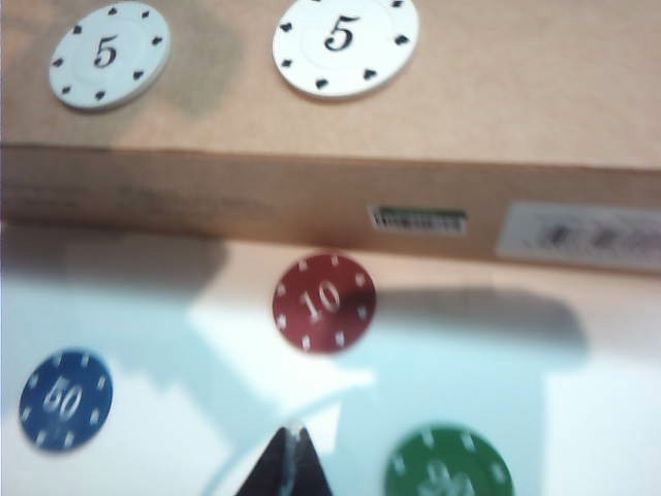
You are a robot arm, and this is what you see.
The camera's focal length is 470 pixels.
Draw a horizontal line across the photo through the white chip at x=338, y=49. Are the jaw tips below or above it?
below
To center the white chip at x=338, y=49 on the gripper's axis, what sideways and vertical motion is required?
0.3 inches to the right / 2.4 inches up
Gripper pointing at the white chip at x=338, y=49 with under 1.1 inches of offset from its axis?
no
